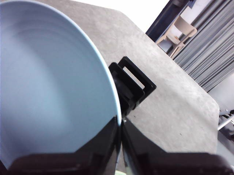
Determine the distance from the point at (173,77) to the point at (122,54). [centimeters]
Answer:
About 29.6 cm
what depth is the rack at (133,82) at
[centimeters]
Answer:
About 39.7 cm
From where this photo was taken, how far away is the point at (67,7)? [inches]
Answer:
About 25.3 in
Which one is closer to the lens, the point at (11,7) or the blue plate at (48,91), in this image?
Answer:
The point at (11,7)
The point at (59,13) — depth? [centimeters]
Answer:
About 13.8 cm
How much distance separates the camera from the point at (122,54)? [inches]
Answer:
About 24.8 in
